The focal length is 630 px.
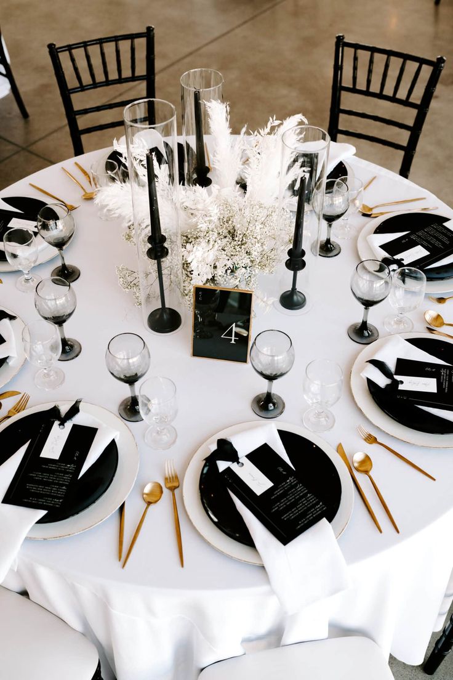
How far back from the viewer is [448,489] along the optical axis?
4.39 feet

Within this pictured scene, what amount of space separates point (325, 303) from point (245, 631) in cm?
87

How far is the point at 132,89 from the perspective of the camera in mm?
4457

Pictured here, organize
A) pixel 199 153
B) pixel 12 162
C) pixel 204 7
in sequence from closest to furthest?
1. pixel 199 153
2. pixel 12 162
3. pixel 204 7

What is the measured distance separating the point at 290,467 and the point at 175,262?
2.04 feet

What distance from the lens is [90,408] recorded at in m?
1.48

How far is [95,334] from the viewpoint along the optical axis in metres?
1.68

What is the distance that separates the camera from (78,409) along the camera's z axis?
1.43 m

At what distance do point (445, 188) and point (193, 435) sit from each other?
2.85 meters

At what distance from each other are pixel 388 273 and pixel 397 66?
3.50 metres

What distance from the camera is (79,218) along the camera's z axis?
2012mm

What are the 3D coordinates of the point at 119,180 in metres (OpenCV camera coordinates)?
(-0.34, -0.50, 1.97)

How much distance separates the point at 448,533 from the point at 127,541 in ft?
2.32

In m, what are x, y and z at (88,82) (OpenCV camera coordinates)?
(-0.99, -1.86, 4.52)

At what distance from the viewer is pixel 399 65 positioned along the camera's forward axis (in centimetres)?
450

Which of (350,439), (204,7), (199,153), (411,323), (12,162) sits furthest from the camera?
(204,7)

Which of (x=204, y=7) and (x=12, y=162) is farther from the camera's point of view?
(x=204, y=7)

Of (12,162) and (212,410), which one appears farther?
(12,162)

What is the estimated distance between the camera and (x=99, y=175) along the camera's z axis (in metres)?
1.96

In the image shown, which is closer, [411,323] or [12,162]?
[411,323]

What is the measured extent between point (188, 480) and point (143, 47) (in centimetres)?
451

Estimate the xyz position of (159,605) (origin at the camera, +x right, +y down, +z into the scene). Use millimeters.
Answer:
(-131, 521, 1234)

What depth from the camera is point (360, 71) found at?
181 inches
